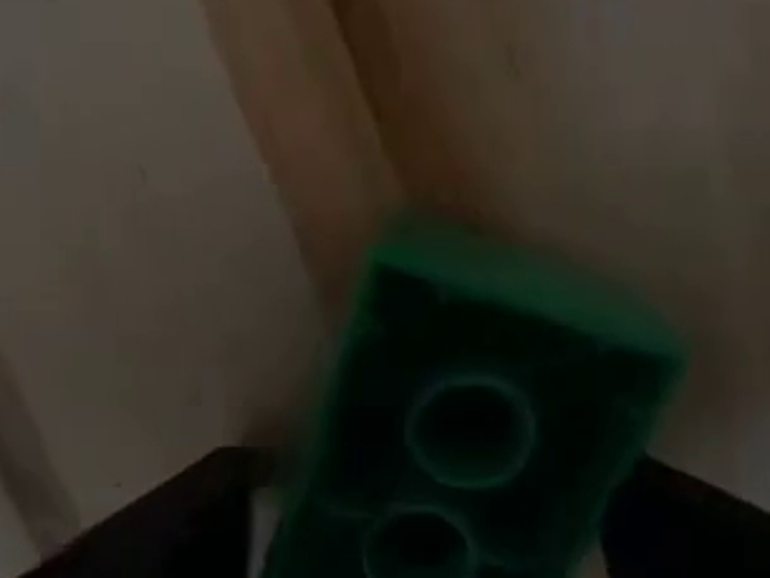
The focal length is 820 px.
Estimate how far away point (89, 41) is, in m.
0.090
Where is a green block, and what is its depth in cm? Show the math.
Position in the image: (506, 374)
Endpoints: (300, 463), (578, 561)
Span in the image = √((578 - 300)² + (561 - 463)²) = 295 px
True span ≈ 3.3 cm
Depth = focal length · true span / span in the image = 820 · 3.3 / 295 = 9.2 cm
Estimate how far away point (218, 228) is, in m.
0.098
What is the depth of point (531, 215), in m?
0.094
